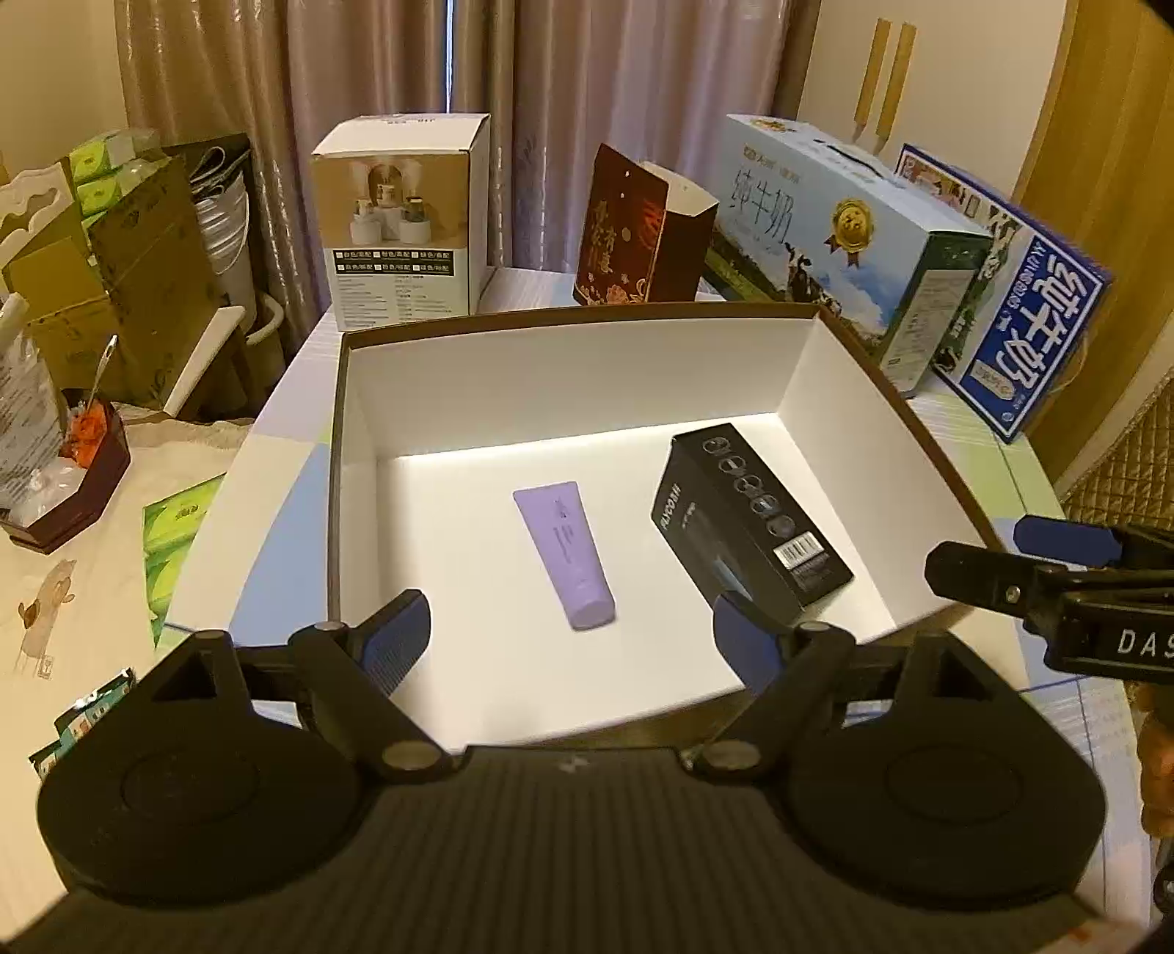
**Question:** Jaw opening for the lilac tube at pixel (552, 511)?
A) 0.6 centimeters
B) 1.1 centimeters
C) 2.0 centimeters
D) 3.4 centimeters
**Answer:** D)

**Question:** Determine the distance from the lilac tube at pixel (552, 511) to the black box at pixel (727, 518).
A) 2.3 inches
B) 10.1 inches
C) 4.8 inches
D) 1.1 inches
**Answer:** C)

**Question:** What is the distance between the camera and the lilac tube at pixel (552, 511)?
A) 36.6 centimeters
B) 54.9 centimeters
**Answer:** A)

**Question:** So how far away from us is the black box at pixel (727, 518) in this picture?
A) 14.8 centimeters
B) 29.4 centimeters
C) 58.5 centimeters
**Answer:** B)

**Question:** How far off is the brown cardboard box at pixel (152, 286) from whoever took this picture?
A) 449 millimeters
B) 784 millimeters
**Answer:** B)

